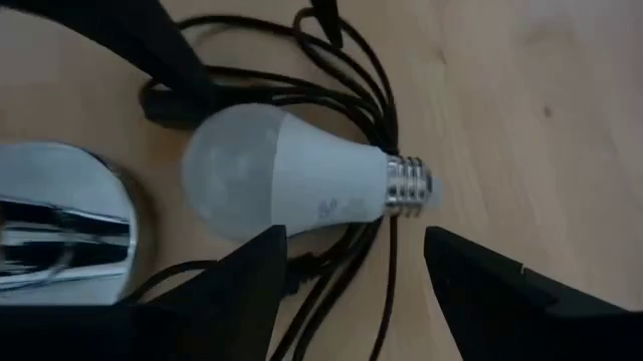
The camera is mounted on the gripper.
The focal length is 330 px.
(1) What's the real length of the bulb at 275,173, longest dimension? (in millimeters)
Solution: 86
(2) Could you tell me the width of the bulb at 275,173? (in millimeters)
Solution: 46
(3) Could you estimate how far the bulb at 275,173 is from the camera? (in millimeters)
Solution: 125
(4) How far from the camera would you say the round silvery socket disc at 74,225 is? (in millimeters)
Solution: 155
